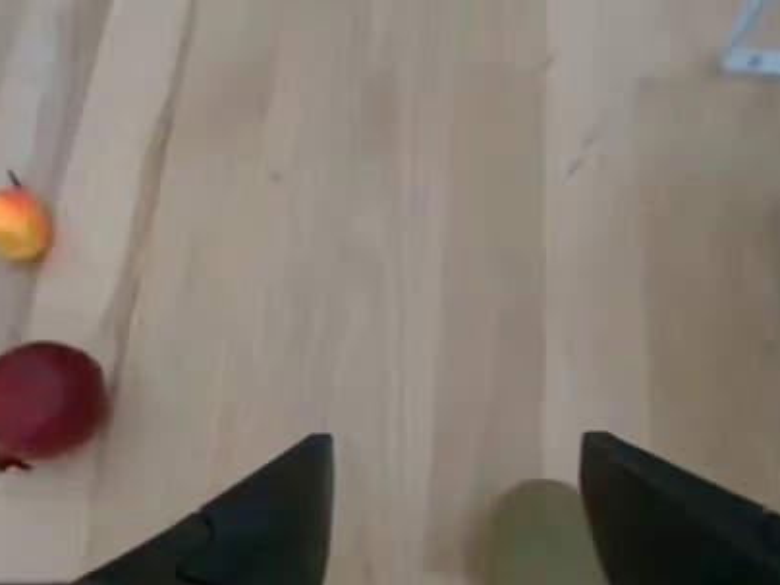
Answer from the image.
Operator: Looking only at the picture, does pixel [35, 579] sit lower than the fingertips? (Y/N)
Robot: Y.
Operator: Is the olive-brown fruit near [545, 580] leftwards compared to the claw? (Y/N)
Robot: N.
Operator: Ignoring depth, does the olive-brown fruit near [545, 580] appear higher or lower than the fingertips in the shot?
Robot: Lower.
